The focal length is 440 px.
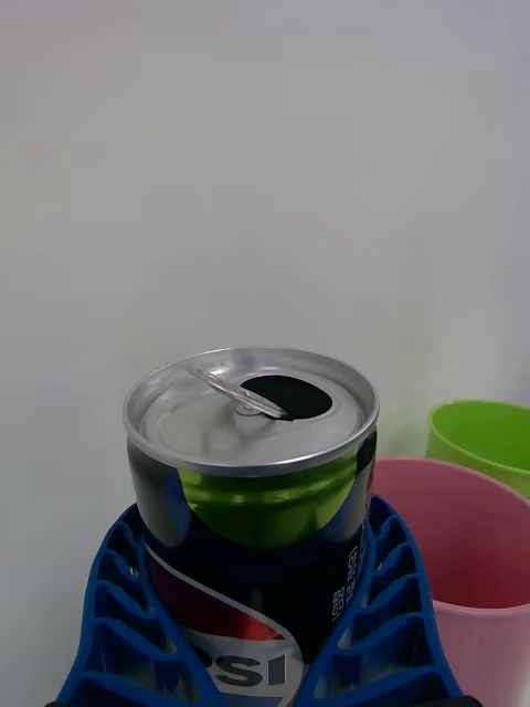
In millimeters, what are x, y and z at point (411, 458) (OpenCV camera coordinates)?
(133, 93, 388)

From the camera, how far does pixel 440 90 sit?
14.95 inches

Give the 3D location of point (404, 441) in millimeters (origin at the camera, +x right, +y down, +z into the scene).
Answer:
(161, 98, 495)

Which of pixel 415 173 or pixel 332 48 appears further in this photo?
pixel 415 173

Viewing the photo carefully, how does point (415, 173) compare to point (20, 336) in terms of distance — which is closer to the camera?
point (20, 336)

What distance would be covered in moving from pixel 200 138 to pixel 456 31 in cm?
28.8

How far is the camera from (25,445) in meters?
0.227

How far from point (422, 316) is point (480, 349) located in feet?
0.561

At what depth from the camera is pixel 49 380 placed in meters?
0.226

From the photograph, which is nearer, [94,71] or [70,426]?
[94,71]

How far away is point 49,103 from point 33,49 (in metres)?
0.021

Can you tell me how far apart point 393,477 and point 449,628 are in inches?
6.02

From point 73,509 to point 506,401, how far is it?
629 mm

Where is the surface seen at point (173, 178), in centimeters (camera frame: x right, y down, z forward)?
(-5.0, -9.9, 24.2)

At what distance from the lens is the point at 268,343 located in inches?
12.63

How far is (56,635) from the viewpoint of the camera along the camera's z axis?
26.7 cm

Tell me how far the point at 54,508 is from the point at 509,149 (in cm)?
56.5

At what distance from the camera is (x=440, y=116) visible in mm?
389

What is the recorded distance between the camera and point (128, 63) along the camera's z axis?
213mm

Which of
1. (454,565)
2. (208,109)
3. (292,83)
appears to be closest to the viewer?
(208,109)

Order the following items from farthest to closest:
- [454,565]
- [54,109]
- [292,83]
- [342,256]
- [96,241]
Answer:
[454,565]
[342,256]
[292,83]
[96,241]
[54,109]

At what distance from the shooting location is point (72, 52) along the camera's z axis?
0.197 metres

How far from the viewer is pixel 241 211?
0.277 metres
